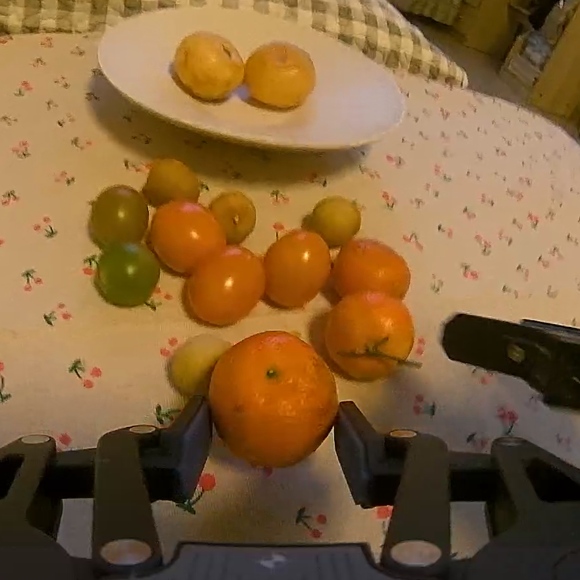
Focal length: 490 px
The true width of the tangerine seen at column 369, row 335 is four centimetres.
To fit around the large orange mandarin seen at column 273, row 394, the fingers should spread four centimetres.
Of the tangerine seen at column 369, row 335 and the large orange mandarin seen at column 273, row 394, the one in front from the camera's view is the large orange mandarin.
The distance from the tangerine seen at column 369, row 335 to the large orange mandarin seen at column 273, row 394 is seven centimetres.
